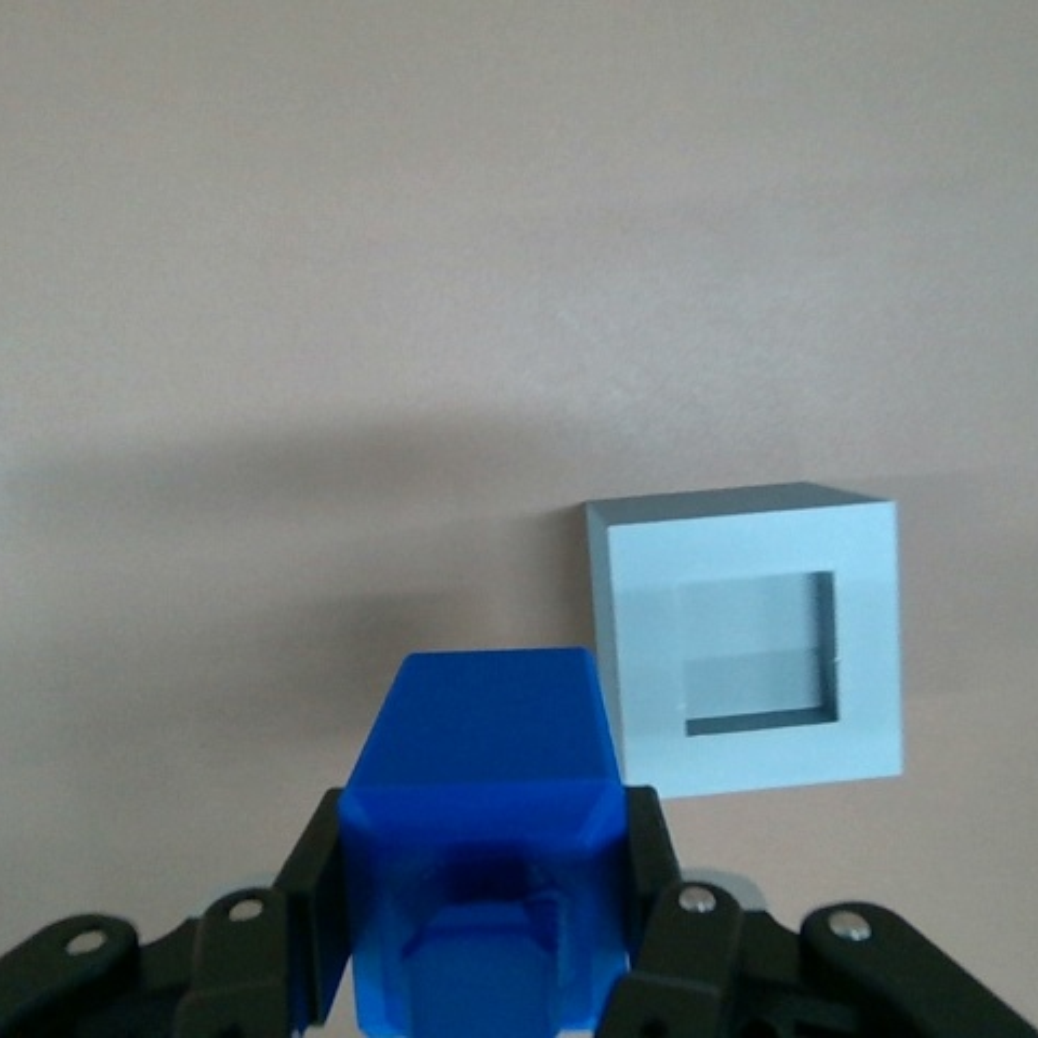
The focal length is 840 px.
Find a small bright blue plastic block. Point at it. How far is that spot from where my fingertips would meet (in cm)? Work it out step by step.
Where the fingertips would meet: at (497, 806), depth ≈ 15.5 cm
Small bright blue plastic block: at (485, 801), depth ≈ 13.2 cm
Ahead = object depth - fingertip depth = 13.2 - 15.5 = -2.3 cm
Right of the fingertips ≈ -0.1 cm
Down from the fingertips ≈ -0.9 cm
Distance = √(ahead² + right² + down²) = √((-2.3)² + (-0.1)² + (-0.9)²) = 2.5 cm
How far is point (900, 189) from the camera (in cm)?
32.5
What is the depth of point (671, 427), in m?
0.33
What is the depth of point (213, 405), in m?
0.32
